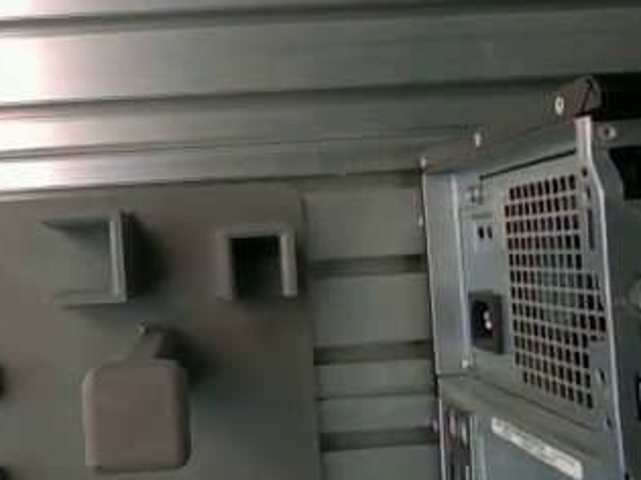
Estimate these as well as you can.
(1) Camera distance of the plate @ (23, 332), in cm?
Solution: 34.7 cm from the camera.
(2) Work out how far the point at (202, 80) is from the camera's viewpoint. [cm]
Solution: Depth: 36.8 cm.
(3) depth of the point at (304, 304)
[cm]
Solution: It's roughly 36.9 cm from the lens.
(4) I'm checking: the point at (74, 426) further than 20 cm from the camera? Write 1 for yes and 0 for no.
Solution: 1
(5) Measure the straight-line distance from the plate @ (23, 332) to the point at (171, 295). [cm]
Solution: The distance is about 6.8 cm.
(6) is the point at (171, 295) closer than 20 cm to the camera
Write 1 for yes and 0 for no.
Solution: 0
